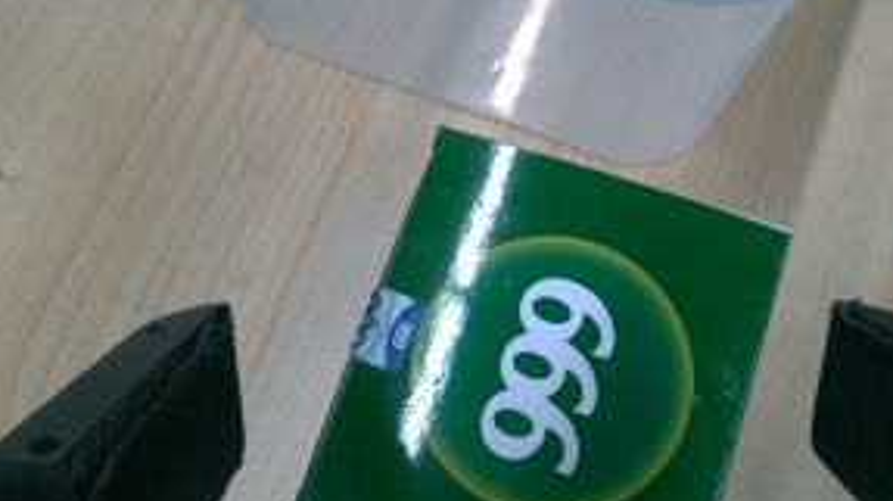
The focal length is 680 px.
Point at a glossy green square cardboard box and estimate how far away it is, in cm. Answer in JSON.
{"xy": [524, 452], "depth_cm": 12.7}
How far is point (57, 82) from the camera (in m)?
0.243
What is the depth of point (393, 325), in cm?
13.5
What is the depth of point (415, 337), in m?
0.134
